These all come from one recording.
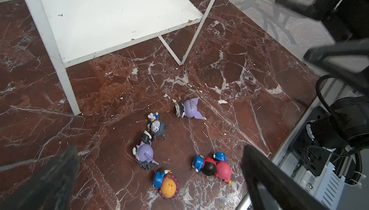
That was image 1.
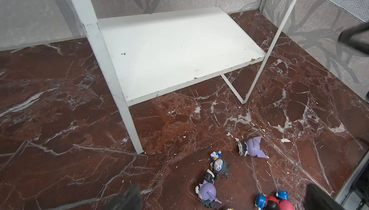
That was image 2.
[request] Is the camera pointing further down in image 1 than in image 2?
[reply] Yes
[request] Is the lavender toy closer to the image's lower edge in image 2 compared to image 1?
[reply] Yes
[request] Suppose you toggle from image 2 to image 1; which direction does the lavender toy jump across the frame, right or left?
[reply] Left
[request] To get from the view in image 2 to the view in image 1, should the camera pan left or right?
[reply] Right
